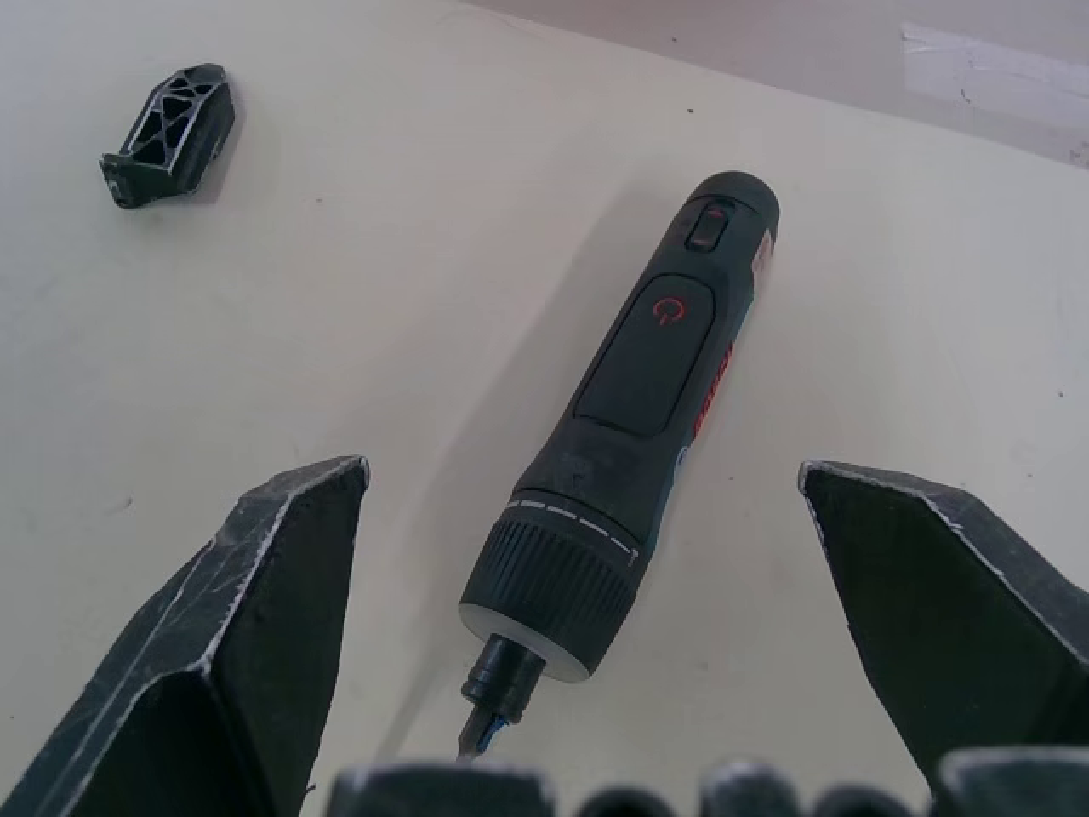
(1) Does the black electric screwdriver surpass 5cm in width? Answer yes or no.
Solution: No
(2) At what distance from the camera does the black electric screwdriver appear, in cm?
Solution: 14.6cm
